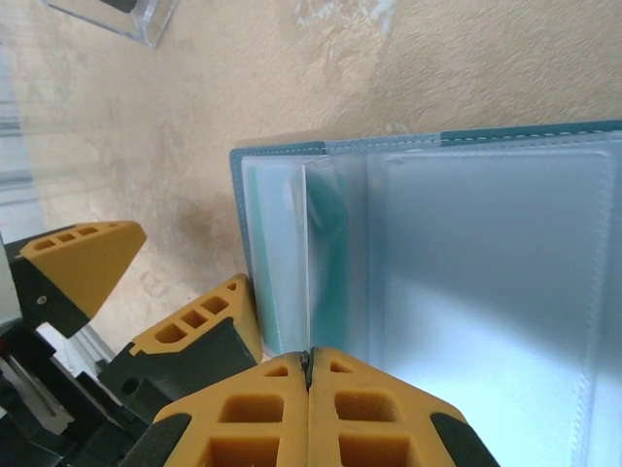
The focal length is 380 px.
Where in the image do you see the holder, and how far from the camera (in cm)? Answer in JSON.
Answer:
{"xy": [457, 292], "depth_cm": 11.0}

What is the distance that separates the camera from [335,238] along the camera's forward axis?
0.129 m

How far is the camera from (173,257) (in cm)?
25.5

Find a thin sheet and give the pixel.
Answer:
(308, 263)

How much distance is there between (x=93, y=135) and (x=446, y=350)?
0.308m

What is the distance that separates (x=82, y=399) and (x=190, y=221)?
0.104 meters

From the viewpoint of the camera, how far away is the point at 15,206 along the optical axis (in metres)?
0.554

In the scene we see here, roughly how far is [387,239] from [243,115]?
0.286ft

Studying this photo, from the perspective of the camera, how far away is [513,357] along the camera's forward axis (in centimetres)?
10.2

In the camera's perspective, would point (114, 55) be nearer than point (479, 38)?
No

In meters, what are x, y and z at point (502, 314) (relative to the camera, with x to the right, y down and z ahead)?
(0.052, 0.022, 0.102)

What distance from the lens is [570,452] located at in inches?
3.81

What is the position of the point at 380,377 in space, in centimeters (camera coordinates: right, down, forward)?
(1.4, 2.9, 7.6)

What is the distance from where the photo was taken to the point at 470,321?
109mm

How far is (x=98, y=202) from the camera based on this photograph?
0.337 metres

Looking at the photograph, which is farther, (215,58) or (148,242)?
(148,242)

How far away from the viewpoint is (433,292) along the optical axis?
0.382ft

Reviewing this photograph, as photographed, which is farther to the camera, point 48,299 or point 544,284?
point 48,299

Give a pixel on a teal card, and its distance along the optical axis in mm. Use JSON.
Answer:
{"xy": [330, 243], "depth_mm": 128}

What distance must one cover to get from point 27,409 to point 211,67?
0.156 meters
